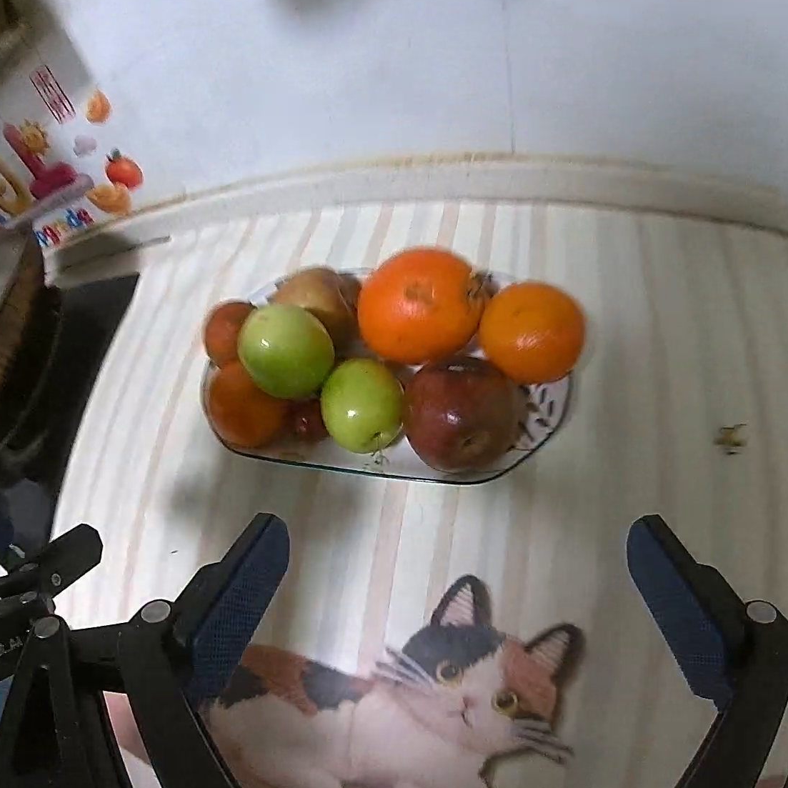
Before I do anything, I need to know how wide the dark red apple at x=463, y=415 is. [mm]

71 mm

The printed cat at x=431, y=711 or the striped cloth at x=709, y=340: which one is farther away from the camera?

the striped cloth

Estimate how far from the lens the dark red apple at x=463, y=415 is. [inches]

9.3 in

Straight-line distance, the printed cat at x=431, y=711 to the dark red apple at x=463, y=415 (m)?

0.187 m

